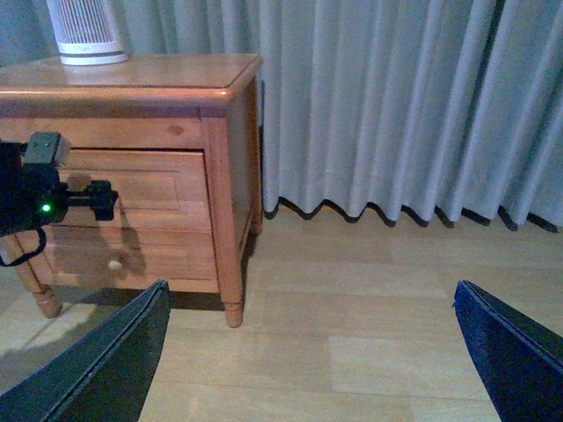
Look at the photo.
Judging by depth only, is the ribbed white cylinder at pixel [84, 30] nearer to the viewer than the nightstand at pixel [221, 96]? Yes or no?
no
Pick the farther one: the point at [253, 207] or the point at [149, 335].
the point at [253, 207]
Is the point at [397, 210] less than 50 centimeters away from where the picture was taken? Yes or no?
no
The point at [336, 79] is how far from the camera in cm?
around 91.7 centimeters
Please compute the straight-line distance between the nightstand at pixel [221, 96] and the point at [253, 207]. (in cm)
around 49.6 centimeters
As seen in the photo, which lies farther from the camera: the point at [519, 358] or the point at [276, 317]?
the point at [276, 317]
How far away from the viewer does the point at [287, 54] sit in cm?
around 89.9 centimeters
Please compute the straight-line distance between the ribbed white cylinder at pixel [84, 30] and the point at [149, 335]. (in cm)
around 74.3 centimeters
